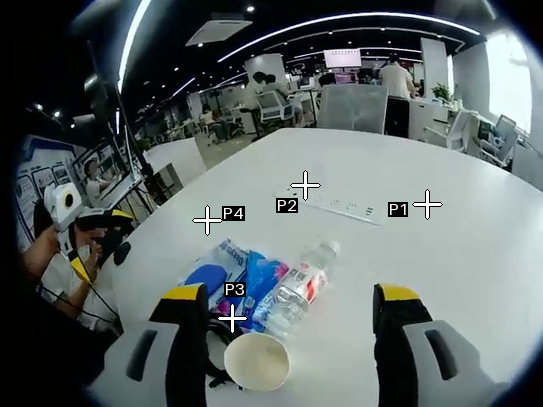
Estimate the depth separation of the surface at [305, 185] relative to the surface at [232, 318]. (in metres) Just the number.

0.287

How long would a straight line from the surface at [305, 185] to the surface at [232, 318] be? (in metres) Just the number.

0.397

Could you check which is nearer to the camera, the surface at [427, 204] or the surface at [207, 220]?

surface at [427, 204]

